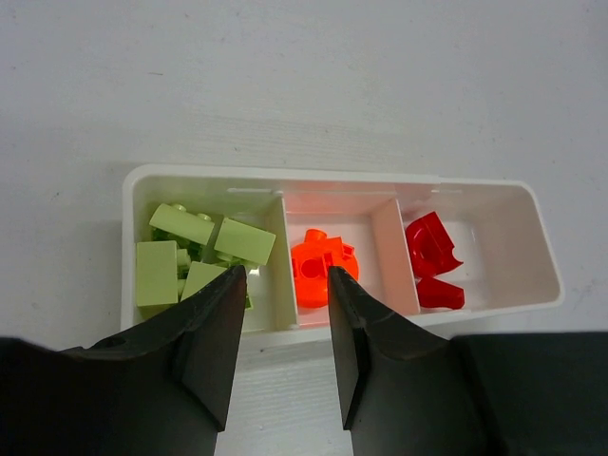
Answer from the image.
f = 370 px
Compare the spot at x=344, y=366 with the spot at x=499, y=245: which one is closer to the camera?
the spot at x=344, y=366
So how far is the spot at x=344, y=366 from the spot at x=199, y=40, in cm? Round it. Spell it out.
twenty-nine centimetres
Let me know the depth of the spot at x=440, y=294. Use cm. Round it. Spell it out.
twenty-eight centimetres
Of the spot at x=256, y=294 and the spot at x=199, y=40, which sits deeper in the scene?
the spot at x=199, y=40
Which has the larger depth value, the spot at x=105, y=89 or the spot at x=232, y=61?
the spot at x=232, y=61
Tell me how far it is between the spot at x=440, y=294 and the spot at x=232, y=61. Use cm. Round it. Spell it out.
twenty-five centimetres
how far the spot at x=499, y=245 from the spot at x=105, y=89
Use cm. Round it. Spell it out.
thirty-three centimetres
